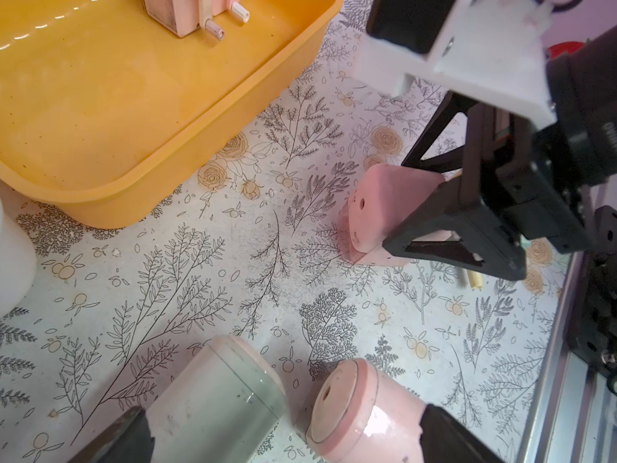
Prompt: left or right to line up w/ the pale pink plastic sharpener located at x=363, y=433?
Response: That's right.

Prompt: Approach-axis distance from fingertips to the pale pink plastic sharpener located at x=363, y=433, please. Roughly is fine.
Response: The pale pink plastic sharpener located at x=363, y=433: 2 cm.

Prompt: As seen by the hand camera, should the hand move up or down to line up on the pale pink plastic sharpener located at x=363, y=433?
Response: Down from the camera's view.

